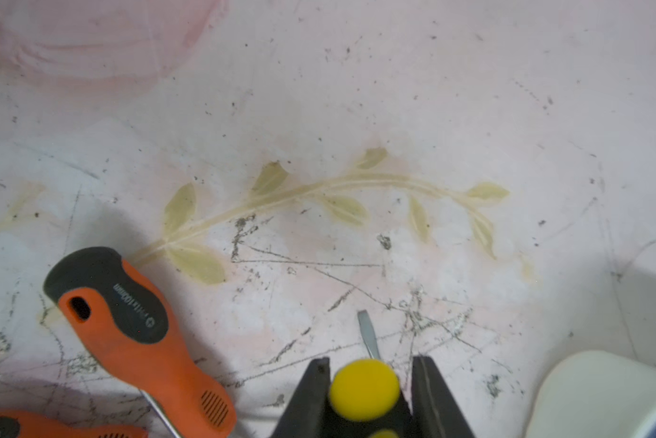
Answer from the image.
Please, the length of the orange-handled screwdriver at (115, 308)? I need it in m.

around 0.102 m

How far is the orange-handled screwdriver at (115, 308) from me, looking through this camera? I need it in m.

About 0.131 m from the camera.

